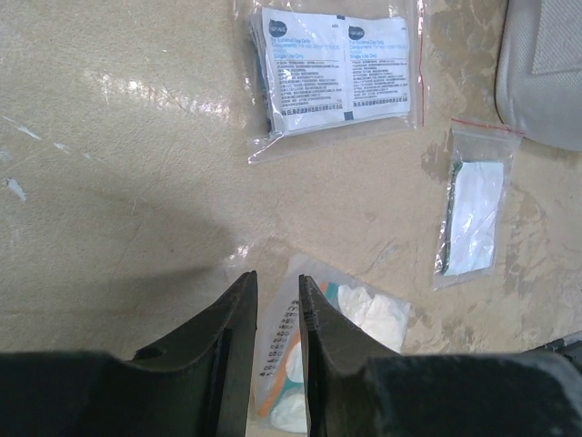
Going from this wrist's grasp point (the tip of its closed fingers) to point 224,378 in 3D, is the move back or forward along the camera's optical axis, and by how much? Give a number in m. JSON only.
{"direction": "back", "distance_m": 0.066}

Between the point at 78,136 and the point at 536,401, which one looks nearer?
the point at 536,401

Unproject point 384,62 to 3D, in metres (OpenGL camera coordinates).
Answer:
(0.047, 0.085, -0.189)

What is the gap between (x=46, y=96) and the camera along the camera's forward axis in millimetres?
118

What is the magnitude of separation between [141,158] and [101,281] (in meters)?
0.051

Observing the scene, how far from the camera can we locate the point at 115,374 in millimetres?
39

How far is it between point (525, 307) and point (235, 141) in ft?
1.236

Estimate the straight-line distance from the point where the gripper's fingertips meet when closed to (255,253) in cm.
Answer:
3.1

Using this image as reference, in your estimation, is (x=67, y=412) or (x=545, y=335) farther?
(x=545, y=335)

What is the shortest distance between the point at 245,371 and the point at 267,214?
3.08 inches

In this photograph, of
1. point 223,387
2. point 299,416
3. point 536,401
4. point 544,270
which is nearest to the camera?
point 536,401

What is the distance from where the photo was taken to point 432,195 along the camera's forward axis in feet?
0.817

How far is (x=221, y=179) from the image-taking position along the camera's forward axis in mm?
159

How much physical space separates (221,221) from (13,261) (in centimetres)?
7.7

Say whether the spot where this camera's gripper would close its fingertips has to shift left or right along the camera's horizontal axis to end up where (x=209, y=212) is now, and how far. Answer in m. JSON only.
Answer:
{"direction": "left", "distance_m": 0.031}

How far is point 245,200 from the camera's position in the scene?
0.168 meters

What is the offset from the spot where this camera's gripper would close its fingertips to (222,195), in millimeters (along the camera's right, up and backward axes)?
(-25, 36, -12)

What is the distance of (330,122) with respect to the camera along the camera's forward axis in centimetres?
17.6

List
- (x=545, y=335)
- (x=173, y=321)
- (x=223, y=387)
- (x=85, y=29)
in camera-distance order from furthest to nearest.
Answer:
(x=545, y=335), (x=173, y=321), (x=85, y=29), (x=223, y=387)

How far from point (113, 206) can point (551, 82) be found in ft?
0.914

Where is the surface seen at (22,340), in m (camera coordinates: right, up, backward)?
(-0.099, -0.043, -0.127)

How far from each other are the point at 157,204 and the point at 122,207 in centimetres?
1.3

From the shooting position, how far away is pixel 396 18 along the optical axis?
7.59 inches

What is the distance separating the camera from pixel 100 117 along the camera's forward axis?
0.421ft

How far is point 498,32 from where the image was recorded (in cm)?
26.0

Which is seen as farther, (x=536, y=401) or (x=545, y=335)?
(x=545, y=335)

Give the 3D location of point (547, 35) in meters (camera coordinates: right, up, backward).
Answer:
(0.168, 0.125, -0.235)
